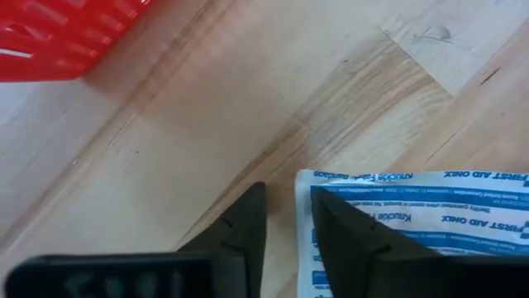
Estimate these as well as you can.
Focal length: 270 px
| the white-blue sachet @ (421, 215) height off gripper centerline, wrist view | down: 0.3 cm |
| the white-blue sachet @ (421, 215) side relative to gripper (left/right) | right |
